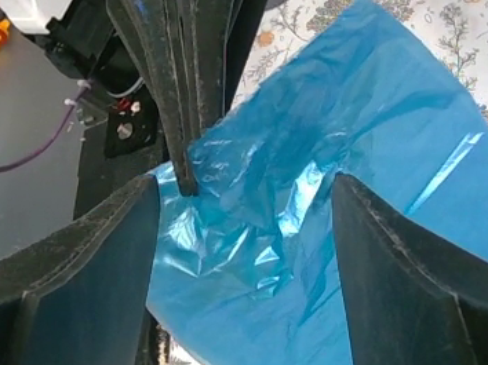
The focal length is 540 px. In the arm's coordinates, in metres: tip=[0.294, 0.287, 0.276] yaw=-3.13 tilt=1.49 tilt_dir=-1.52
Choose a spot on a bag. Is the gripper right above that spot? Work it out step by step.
Bag: pixel (244, 289)
Spot straight below the gripper: (245, 185)
Offset right in the image: about -0.013 m
Offset up in the image: about -0.021 m
Image right, in the arm's axes = (cos(yaw), sin(yaw)) = (cos(-3.13), sin(-3.13)) = (-1.000, -0.012)
Image up, in the arm's axes = (-sin(yaw), cos(yaw)) = (0.012, -1.000)
Move = offset right * image right + offset up * image up = -0.013 * (-1.000, -0.012) + (-0.021) * (0.012, -1.000) = (0.013, 0.021) m
New position = tip + move = (0.294, 0.287) + (0.013, 0.021) = (0.307, 0.308) m
Length of the move = sqrt(0.013^2 + 0.021^2) = 0.025 m
Lined up (within 0.02 m)? 0.025 >= 0.02, so no
